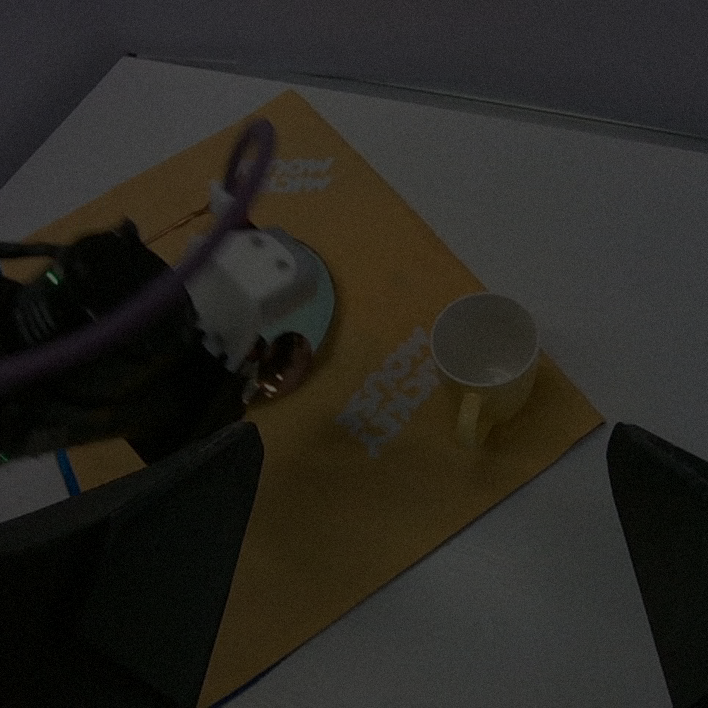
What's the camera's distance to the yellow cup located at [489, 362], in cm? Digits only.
50.8
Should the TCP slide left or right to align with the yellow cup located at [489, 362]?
right
